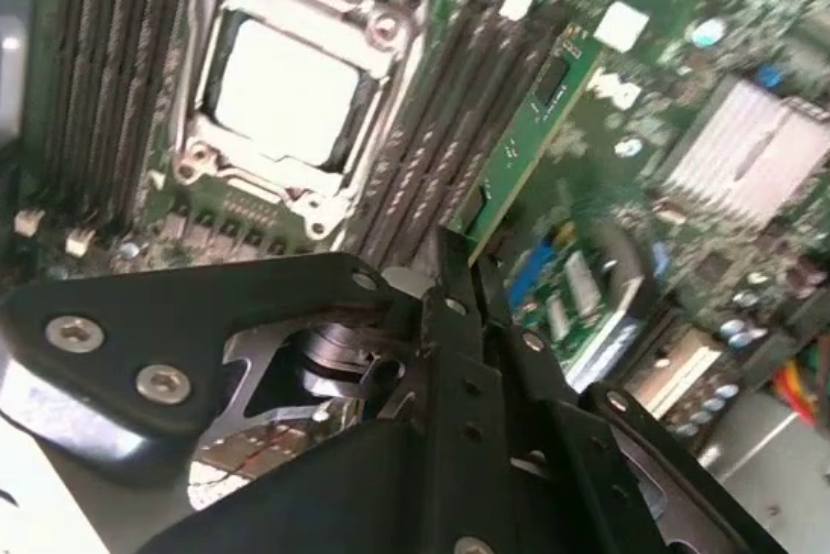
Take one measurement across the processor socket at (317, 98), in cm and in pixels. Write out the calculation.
Actual size: about 7.6 cm
Endpoints: (185, 64), (393, 119)
Size in pixels = sqrt((393 - 185)^2 + (119 - 64)^2) = 215 px
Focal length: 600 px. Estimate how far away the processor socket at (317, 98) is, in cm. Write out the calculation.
Distance from the camera = focal length * actual size / size in pixels = 600 * 7.6 / 215 = 21.2 cm
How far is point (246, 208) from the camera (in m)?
0.24
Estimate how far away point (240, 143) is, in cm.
22.3
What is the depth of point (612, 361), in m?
0.19
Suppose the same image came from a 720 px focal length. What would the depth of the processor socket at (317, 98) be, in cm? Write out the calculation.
Distance from the camera = focal length * actual size / size in pixels = 720 * 7.6 / 215 = 25.5 cm
